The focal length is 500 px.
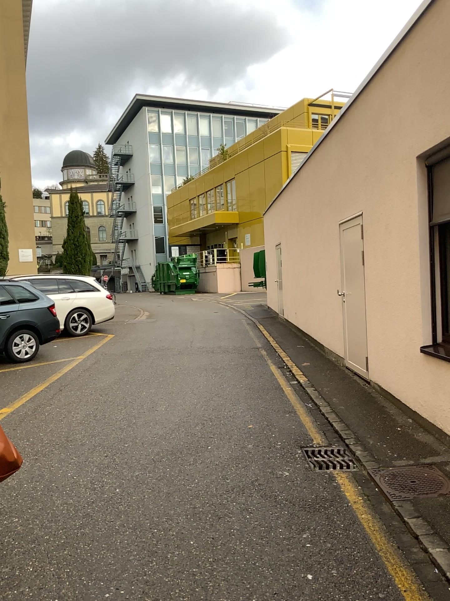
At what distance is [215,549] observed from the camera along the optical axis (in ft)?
9.20

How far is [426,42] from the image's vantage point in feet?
13.3

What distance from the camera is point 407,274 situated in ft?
15.2

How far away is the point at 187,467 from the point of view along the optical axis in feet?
12.9

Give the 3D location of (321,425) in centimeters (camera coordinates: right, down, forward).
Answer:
(94, 127, 484)

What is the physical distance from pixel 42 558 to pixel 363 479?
2.22 metres

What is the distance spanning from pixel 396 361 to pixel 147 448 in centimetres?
256

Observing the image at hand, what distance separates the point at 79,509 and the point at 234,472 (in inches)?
46.2

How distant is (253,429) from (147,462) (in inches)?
45.6

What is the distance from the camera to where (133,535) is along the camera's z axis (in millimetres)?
2953

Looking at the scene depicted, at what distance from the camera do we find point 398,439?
433cm

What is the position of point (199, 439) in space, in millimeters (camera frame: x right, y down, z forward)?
(-225, 1316, 4527)

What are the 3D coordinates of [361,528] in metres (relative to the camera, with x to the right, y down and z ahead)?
(0.83, 1.41, 3.01)

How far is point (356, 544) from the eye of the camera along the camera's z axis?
2842 mm

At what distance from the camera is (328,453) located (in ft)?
13.6

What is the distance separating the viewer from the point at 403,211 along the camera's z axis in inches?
183

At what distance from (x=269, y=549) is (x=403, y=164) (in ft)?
11.5
